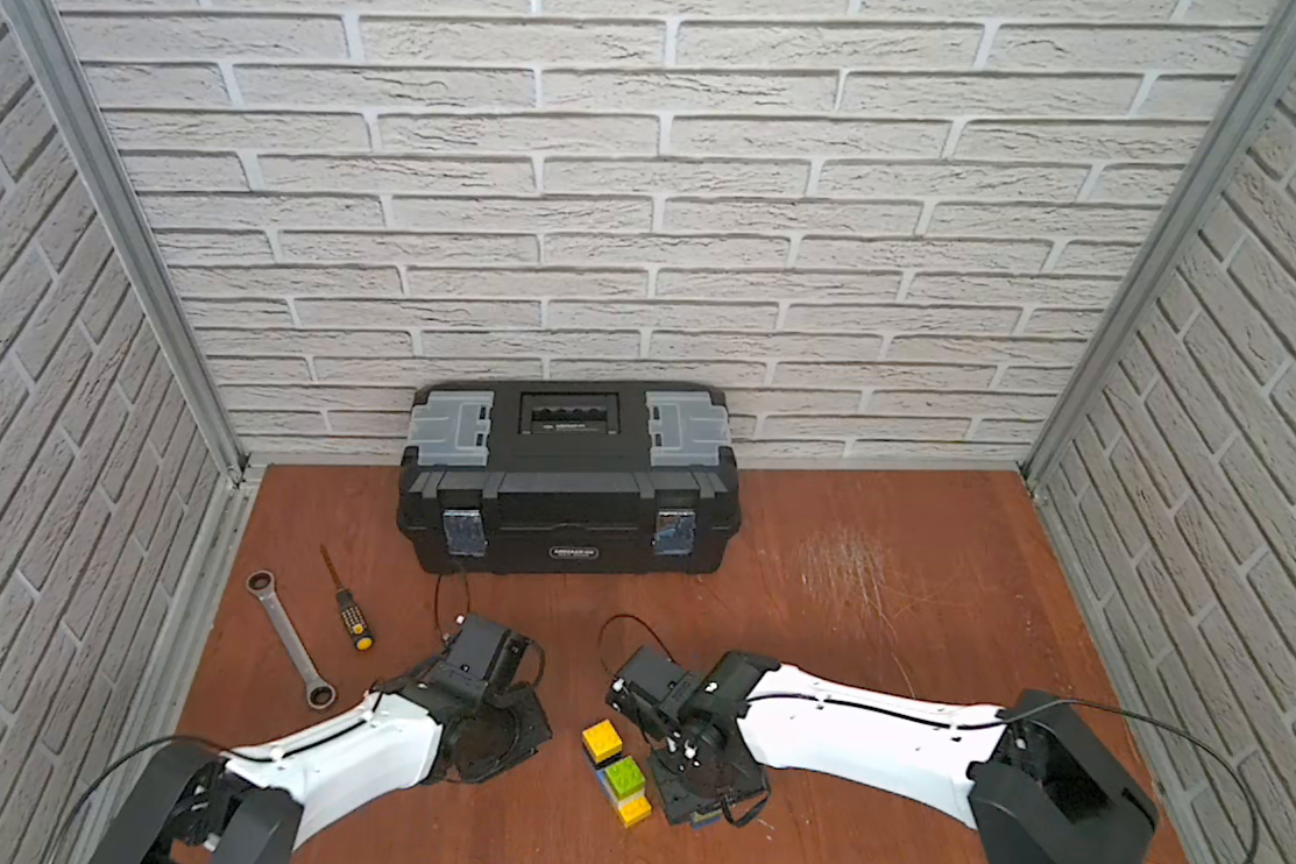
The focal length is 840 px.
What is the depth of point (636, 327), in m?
1.103
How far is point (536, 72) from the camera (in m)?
0.857
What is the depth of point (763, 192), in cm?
95.5
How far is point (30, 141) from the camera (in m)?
0.820
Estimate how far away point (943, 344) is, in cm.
111.6
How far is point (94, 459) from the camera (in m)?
0.931
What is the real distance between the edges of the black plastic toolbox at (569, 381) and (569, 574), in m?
0.243
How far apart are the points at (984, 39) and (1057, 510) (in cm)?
67.3
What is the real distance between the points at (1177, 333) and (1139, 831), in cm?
72.5
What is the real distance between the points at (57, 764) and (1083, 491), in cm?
130.5
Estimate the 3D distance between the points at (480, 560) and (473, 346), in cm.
29.6
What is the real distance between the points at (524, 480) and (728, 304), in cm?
35.4
